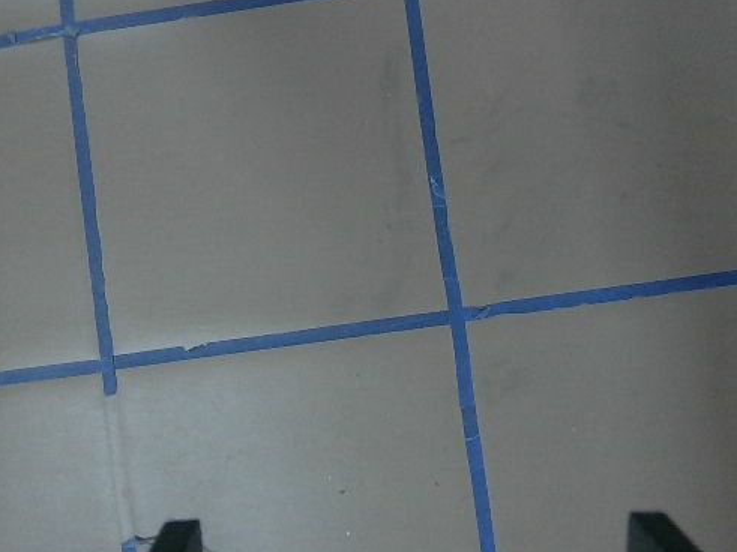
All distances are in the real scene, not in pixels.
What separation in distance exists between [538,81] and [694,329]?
0.200 meters

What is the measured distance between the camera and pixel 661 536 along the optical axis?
5.20 inches

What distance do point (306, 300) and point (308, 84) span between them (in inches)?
5.93

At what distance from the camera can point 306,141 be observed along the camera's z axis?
1.594 feet

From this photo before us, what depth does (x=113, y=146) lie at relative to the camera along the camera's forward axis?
1.604ft

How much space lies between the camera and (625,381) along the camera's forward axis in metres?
0.477

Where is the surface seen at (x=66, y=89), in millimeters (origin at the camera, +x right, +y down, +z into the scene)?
(-213, -132, 491)

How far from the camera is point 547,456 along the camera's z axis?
0.477 metres

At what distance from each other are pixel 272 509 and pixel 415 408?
121mm

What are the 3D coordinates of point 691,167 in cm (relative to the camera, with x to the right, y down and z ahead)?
(22.0, -7.4, 47.9)

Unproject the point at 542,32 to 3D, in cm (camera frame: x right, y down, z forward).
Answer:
(12.0, -16.8, 48.4)

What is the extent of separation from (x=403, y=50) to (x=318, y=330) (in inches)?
8.00

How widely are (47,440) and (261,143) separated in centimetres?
25.7

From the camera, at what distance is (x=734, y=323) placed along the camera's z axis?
0.476m

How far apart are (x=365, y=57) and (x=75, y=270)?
0.252 metres

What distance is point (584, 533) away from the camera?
475 millimetres

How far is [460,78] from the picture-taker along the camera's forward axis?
48.4 cm

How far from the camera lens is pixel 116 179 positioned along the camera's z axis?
1.602 feet
